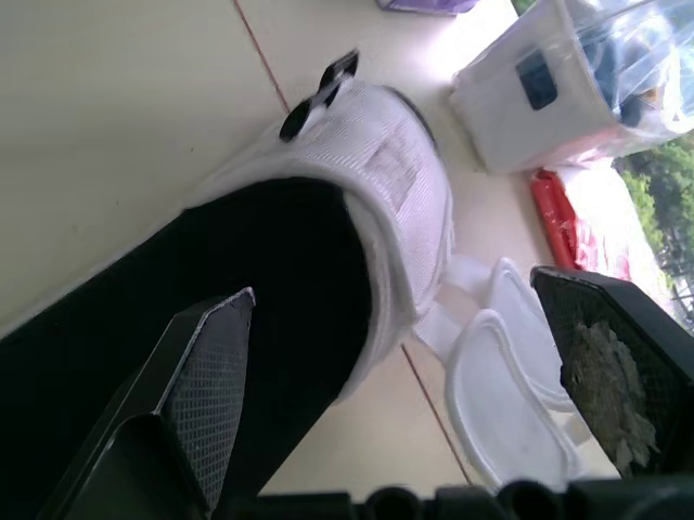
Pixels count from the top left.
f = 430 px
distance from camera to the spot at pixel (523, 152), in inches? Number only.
11.5
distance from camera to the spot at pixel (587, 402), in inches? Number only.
3.1
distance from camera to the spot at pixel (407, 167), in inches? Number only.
5.7
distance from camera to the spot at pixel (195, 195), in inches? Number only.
6.5
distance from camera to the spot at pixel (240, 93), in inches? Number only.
7.9
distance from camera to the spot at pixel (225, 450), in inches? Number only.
3.1
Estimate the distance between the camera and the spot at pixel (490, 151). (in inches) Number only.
12.2
